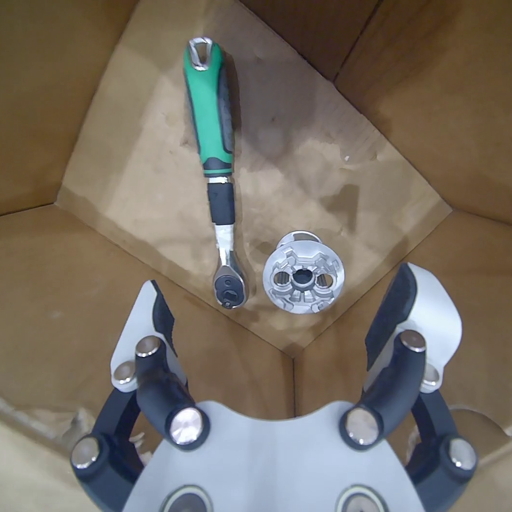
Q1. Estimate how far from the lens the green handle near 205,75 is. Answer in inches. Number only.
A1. 5.8

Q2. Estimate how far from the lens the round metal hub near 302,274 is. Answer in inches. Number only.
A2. 6.8

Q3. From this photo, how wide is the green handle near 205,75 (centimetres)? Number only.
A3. 2.7

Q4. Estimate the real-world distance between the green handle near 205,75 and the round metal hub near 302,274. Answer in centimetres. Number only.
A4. 15.0

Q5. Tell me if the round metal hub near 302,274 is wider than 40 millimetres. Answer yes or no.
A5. Yes.

